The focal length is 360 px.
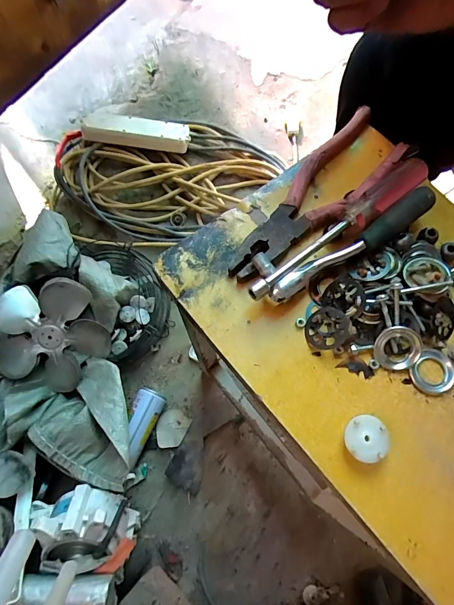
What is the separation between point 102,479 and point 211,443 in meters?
0.194

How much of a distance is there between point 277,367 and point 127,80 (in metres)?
0.965

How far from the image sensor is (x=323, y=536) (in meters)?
0.600

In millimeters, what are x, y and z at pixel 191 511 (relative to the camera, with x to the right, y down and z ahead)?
(-61, 364, 603)

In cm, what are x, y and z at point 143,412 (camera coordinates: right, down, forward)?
(-14.4, 19.1, 61.2)

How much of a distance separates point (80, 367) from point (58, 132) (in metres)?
0.622

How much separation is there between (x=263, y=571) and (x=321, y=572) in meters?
0.098

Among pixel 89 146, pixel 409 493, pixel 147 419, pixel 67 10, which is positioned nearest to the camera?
pixel 409 493

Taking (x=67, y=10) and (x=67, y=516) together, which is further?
(x=67, y=10)

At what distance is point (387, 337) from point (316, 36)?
1145 millimetres

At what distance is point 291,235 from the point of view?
280 millimetres

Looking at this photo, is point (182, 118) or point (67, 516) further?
point (182, 118)

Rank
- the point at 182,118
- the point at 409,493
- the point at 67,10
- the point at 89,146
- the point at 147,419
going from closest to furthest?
1. the point at 409,493
2. the point at 147,419
3. the point at 67,10
4. the point at 89,146
5. the point at 182,118

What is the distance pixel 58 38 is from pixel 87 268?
0.456 meters

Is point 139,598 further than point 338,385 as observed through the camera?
Yes

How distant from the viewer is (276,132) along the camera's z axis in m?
0.902

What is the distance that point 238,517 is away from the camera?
604mm

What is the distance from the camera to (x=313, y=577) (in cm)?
56.9

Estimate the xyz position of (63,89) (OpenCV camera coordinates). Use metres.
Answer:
(-0.399, -0.517, 0.911)

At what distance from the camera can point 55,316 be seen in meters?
0.589

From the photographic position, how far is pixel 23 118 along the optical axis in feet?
2.957

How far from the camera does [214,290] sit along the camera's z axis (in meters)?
0.277

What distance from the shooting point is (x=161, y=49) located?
957 millimetres
